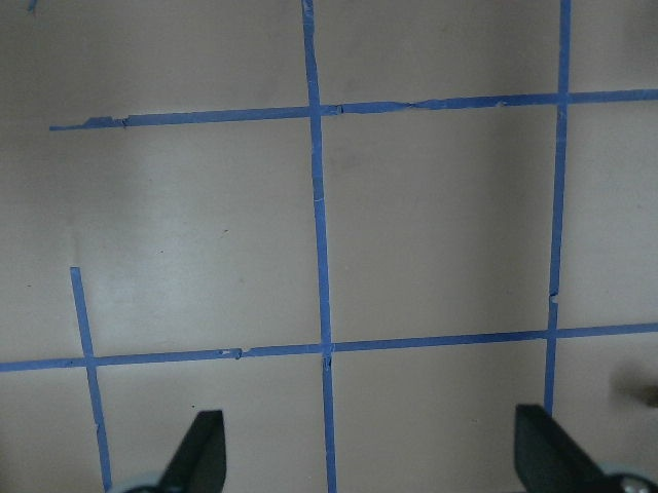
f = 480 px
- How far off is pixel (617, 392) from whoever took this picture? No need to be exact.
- 21 in
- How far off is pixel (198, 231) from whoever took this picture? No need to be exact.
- 19 in
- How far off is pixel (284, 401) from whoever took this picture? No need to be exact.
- 20 in
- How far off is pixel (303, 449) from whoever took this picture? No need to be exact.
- 21 in
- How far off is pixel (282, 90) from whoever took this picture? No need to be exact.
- 18 in
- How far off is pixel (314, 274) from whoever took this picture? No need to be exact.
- 19 in
